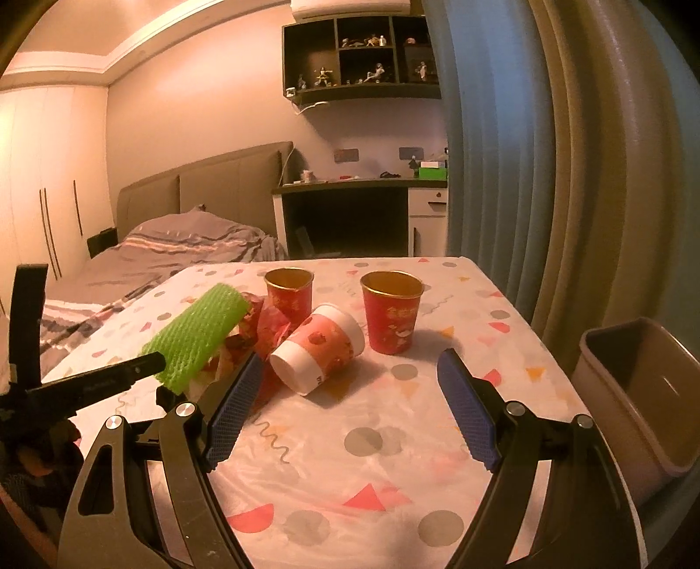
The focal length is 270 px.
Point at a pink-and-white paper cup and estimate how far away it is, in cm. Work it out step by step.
Pixel: (320, 355)
Endpoints: (296, 328), (338, 370)
Size in the image = sqrt((338 - 296)**2 + (370 - 328)**2) = 59 px
Real size ~ 5.9 cm
Distance from the camera = focal length * real size / size in the image = 270 * 5.9 / 59 = 27.0 cm
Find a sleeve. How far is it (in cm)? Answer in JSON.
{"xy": [197, 333], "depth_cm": 22.7}
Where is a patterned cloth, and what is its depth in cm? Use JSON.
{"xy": [372, 460], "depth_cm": 18.6}
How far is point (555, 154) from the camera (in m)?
0.378
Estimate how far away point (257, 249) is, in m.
1.376
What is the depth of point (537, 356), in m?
0.269
